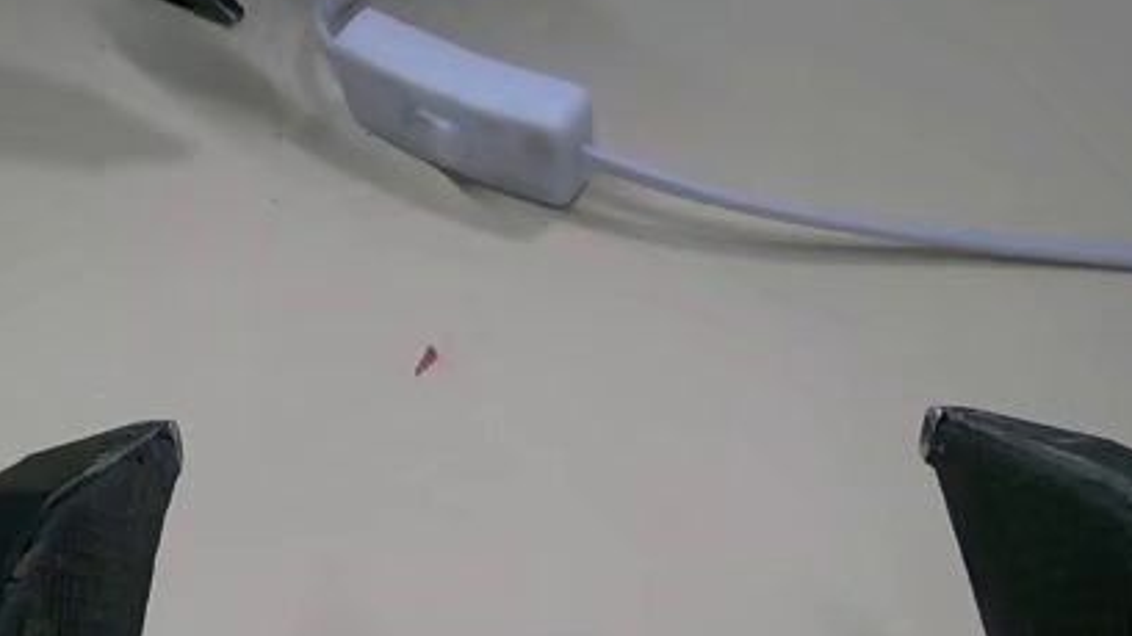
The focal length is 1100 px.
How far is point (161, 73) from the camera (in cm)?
26.2
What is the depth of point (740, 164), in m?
0.23
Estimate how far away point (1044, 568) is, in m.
0.08
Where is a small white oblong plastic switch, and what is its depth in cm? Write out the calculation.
Pixel: (499, 125)
Edges: (333, 62), (585, 155)
Apparent span = √((585 - 333)² + (155 - 62)²) = 269 px
Actual span ≈ 5.8 cm
Distance from the camera = focal length · actual span / apparent span = 1100 · 5.8 / 269 = 23.7 cm
